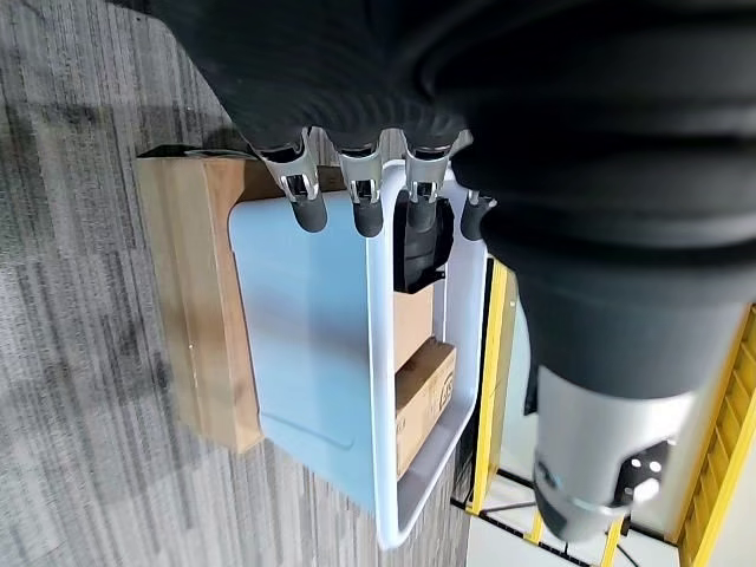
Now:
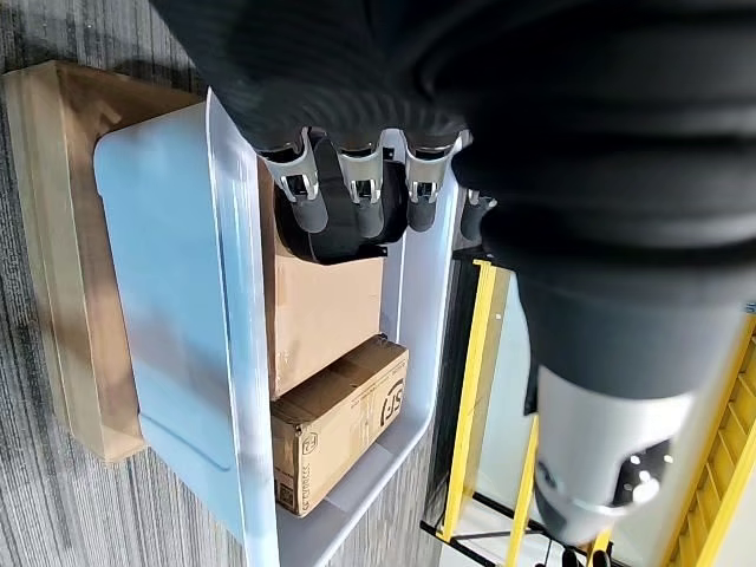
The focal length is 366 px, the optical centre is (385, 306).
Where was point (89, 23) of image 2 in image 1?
[188, 105]
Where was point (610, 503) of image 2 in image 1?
on the gripper
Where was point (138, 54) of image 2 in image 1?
[223, 124]
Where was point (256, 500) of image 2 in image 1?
[385, 464]
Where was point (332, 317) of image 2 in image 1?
[405, 328]
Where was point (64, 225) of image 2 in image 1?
[206, 275]
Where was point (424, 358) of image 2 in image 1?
[468, 351]
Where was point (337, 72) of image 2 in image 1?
on the gripper
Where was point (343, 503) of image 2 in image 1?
[421, 472]
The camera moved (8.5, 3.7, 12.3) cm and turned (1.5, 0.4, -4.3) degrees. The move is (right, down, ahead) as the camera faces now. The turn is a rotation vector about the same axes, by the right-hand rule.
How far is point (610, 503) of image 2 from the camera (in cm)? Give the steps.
Match in image 1: it moves with the camera, so can't triangulate
Depth: about 7.0 cm
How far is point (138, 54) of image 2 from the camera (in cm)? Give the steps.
Match in image 1: (223, 124)
Lens distortion: small
Corrected for the turn = (223, 124) rotated by (-1.5, -0.4, 4.3) degrees = (236, 124)
Disparity in x = 236 - 138 = 98 px
Pixels from centre = 236 - 385 = -149 px
Depth = (focal length * move right - pixels from centre * move ahead) / disparity = (366 * 8.5 - (-149) * 12.3) / 98 = (3111 - (-1832.7)) / 98 = 4943.7 / 98 = 50.4 cm
